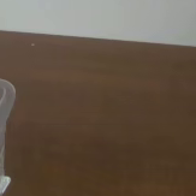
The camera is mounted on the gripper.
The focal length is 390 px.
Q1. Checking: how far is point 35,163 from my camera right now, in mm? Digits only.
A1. 365

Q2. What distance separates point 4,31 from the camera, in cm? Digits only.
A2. 61.9

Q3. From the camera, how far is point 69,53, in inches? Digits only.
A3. 22.5

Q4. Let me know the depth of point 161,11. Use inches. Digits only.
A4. 24.2

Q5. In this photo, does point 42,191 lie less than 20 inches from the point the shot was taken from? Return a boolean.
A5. True

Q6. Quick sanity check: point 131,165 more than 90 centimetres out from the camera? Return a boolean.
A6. False

